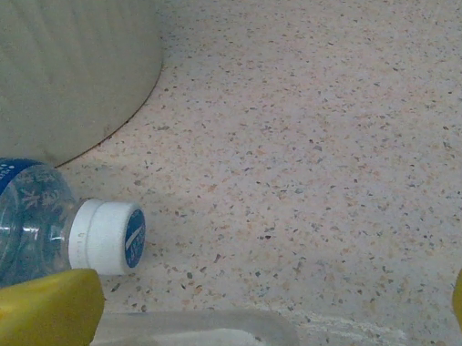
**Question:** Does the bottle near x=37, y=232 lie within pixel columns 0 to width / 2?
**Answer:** yes

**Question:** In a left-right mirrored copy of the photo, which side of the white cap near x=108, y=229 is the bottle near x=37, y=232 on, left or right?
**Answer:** right

